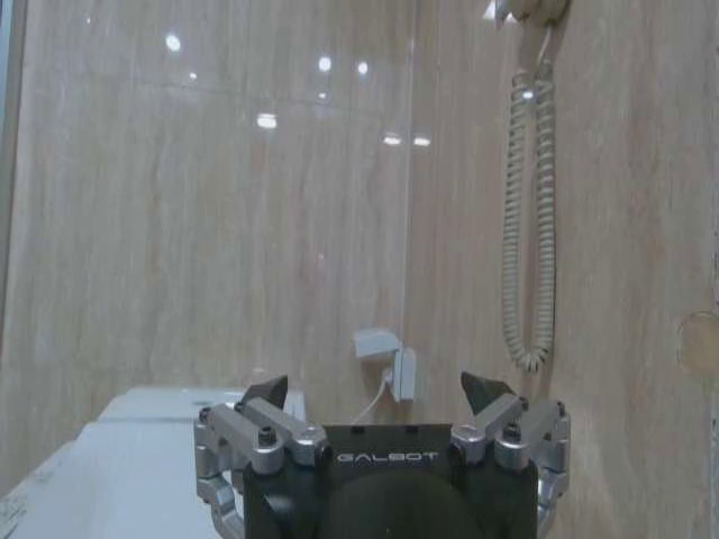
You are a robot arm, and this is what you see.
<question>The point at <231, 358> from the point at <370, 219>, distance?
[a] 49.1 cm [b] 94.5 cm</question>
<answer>[a] 49.1 cm</answer>
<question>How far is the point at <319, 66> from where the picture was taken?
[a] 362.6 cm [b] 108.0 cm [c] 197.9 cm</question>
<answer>[b] 108.0 cm</answer>
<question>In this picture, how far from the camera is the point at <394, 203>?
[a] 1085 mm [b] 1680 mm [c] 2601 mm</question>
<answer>[a] 1085 mm</answer>
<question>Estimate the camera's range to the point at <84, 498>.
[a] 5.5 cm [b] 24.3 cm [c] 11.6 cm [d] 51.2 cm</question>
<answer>[d] 51.2 cm</answer>
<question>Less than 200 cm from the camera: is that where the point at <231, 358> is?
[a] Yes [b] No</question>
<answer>[a] Yes</answer>
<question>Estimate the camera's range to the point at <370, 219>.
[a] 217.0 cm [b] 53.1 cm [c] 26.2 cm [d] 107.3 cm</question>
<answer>[d] 107.3 cm</answer>
